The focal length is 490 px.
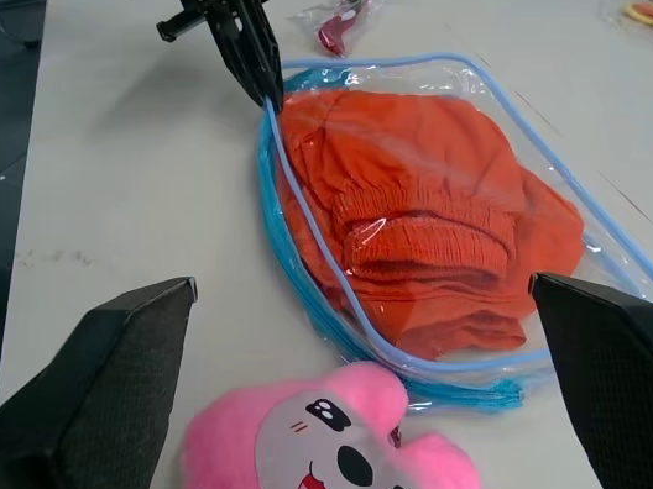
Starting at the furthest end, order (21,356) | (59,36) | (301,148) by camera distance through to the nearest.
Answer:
(59,36) → (301,148) → (21,356)

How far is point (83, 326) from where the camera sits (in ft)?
0.24

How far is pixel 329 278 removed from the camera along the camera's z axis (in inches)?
9.43

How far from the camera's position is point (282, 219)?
26.4 centimetres

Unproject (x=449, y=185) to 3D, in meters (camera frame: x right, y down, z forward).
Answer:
(0.072, -0.034, 0.282)

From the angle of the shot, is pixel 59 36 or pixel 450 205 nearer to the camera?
pixel 450 205

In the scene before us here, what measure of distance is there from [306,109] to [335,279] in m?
0.14

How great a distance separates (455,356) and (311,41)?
0.35 m

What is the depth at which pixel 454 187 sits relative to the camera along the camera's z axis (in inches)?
11.08

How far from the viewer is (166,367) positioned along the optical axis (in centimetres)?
8.6

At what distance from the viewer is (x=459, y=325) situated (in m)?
0.23

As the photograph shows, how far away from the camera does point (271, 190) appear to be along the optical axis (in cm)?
27.7

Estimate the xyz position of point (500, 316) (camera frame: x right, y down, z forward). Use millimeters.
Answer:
(83, 35, 229)

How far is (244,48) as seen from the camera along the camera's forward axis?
308mm

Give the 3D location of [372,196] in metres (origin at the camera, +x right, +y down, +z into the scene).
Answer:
(0.026, -0.026, 0.271)

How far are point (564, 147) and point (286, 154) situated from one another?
0.742ft

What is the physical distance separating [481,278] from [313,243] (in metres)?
0.09

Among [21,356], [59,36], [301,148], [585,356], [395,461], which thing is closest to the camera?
[585,356]

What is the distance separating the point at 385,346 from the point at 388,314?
0.057 feet

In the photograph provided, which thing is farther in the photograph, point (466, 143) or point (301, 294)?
point (466, 143)

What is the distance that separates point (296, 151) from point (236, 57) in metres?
0.07

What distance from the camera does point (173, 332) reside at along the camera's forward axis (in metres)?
0.09
